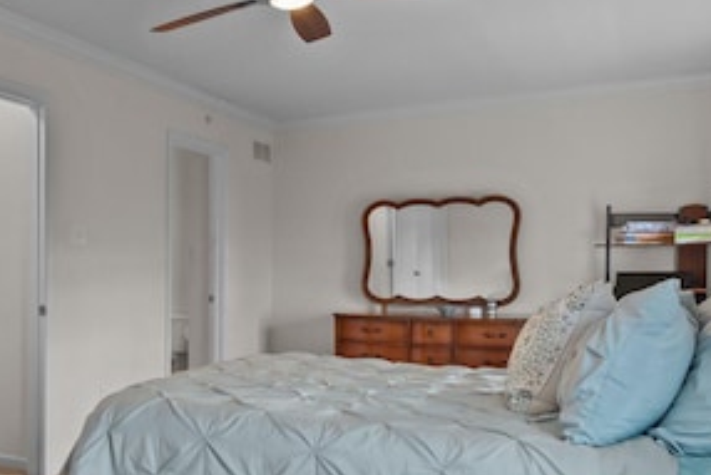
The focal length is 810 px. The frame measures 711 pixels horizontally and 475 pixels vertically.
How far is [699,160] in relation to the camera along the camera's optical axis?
5.80 meters

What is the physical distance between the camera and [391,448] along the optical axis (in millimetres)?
2168

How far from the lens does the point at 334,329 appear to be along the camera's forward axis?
6424 mm

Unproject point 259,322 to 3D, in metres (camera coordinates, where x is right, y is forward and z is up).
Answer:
(-0.79, 6.52, -0.69)

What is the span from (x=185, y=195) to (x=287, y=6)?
3897 mm

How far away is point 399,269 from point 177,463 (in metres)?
4.12

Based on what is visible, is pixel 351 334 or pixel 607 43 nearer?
pixel 607 43

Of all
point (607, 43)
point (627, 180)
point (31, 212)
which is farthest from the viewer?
point (627, 180)

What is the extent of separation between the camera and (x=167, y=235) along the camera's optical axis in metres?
5.25

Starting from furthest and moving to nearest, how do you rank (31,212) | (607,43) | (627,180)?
(627,180) → (607,43) → (31,212)

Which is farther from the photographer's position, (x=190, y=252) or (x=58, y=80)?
(x=190, y=252)

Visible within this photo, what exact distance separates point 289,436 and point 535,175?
4212 millimetres

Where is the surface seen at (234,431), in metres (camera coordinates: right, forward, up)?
(-0.35, 2.32, -0.57)

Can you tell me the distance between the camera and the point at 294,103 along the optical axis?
19.9 ft

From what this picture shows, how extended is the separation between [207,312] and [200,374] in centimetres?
309

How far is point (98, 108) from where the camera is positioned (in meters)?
4.66

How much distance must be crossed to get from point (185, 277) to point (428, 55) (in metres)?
2.76

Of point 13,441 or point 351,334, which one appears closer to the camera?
point 13,441

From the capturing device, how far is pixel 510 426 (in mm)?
2261

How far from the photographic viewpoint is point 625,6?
14.2 feet

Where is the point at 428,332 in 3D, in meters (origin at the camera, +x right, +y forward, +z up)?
(0.48, 5.92, -0.68)

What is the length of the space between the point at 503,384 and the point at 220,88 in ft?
10.5

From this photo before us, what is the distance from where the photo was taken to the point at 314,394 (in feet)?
9.02
